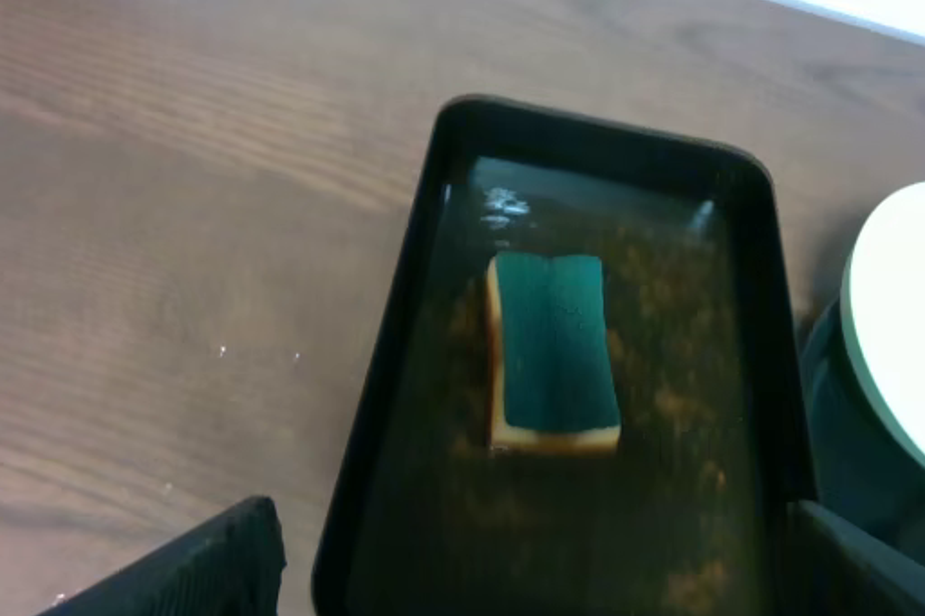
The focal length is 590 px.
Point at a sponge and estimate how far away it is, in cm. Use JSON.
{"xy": [553, 394], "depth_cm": 25.2}
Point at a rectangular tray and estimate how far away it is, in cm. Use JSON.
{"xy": [490, 548], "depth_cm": 24.2}
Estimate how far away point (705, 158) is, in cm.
33.4
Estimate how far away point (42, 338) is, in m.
0.259
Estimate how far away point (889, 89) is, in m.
0.461
